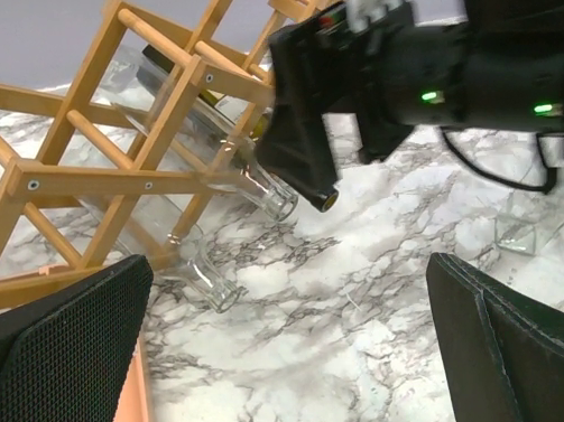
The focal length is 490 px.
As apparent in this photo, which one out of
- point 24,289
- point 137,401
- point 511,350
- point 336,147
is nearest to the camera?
point 511,350

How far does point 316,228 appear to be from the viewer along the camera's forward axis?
0.580 meters

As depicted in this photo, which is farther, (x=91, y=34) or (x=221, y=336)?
(x=91, y=34)

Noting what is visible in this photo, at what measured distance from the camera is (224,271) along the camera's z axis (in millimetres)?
546

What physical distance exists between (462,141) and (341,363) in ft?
1.190

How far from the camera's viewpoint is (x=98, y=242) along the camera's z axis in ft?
1.398

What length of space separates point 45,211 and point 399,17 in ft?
1.549

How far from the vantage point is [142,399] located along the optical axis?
43.0cm

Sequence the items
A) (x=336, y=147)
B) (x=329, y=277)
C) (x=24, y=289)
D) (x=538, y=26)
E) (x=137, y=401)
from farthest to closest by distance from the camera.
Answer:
(x=336, y=147) > (x=329, y=277) > (x=137, y=401) > (x=24, y=289) > (x=538, y=26)

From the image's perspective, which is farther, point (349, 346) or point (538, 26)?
point (349, 346)

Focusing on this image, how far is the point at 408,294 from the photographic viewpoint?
53.5 centimetres

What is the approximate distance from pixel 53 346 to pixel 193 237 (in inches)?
17.59

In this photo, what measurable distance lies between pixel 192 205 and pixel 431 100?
301mm

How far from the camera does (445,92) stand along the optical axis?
0.803 feet

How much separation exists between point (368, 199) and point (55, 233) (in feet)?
1.150

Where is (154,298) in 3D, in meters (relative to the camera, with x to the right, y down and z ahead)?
(-0.135, 0.093, 0.526)

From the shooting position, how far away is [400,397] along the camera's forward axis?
0.474 meters

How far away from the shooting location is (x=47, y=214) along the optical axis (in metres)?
0.580

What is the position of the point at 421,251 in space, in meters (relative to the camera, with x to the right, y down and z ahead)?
(0.165, 0.048, 0.567)

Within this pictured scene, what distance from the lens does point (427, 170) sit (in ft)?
2.084

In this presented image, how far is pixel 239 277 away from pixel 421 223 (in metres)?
0.230

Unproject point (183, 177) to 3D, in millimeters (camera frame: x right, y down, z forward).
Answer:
(-86, -30, 434)
